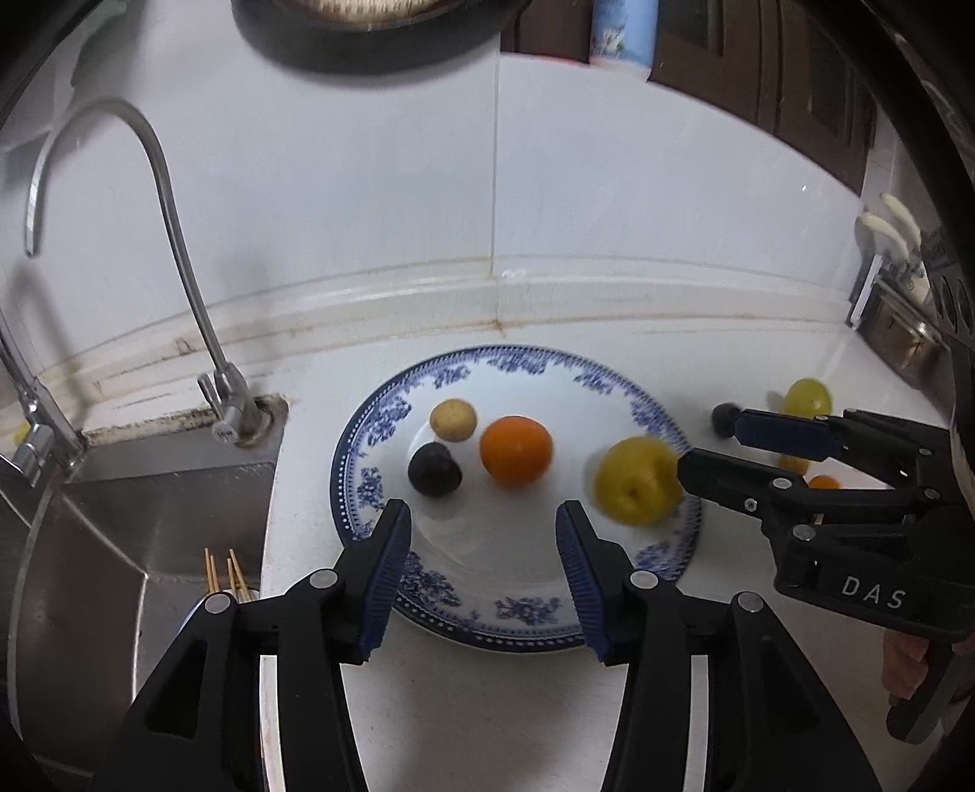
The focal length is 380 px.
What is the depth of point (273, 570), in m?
0.170
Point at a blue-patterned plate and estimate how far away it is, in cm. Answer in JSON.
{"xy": [482, 581], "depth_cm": 16.8}
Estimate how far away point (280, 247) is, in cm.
25.9
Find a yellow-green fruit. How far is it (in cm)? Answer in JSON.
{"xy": [638, 488], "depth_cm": 16.7}
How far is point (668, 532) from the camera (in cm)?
18.0
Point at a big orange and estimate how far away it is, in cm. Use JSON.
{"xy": [516, 443], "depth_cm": 19.1}
